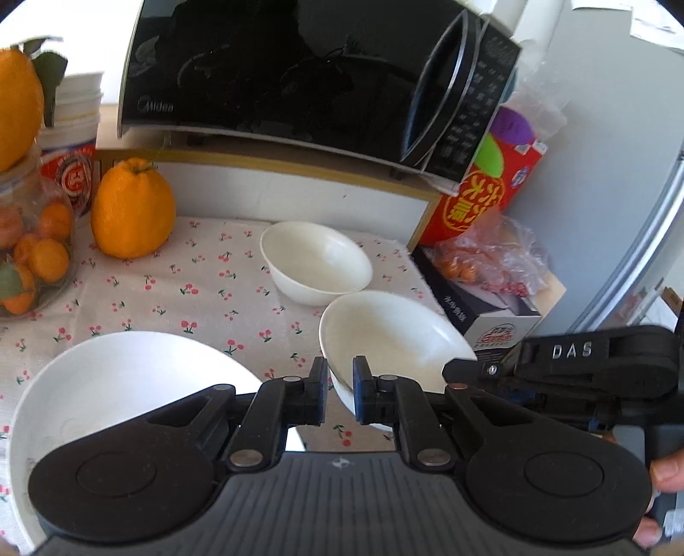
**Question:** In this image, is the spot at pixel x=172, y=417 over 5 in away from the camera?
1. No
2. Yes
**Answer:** 1

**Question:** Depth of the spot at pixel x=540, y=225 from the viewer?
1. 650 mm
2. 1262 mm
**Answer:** 1

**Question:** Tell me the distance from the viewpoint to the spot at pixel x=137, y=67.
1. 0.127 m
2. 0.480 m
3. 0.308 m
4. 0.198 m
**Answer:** 4

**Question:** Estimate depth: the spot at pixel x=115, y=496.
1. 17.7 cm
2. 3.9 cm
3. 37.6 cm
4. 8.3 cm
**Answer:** 2

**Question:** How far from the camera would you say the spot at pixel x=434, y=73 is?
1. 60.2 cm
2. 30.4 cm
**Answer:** 2

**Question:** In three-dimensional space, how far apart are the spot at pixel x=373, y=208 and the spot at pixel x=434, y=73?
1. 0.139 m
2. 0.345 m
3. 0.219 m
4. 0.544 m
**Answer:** 3

